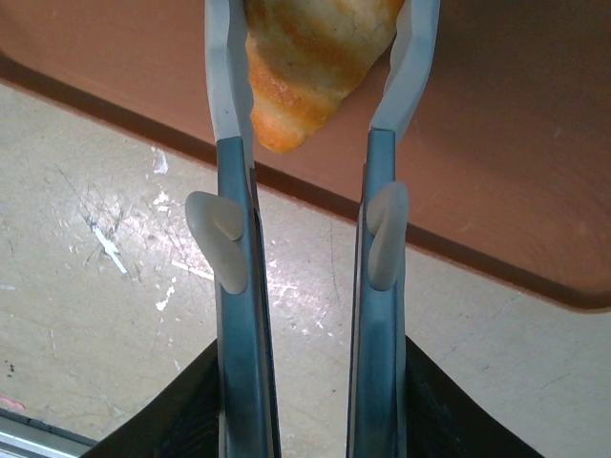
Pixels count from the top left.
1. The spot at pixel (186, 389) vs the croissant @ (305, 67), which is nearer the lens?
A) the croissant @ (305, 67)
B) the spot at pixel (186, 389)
B
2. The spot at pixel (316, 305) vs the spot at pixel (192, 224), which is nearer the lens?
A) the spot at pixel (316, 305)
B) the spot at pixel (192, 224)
B
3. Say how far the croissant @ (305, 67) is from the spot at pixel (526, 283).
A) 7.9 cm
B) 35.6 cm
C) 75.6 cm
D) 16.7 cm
D
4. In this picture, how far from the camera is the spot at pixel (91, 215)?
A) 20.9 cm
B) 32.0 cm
A
